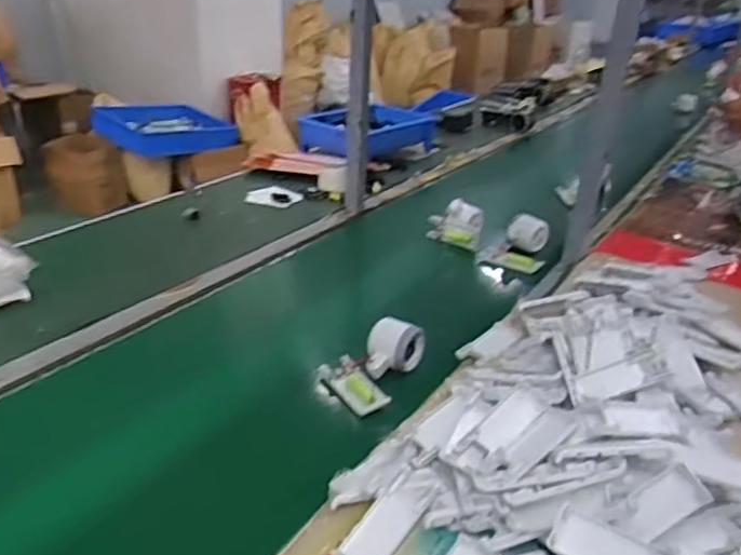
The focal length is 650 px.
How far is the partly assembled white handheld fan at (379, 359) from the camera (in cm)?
77.6
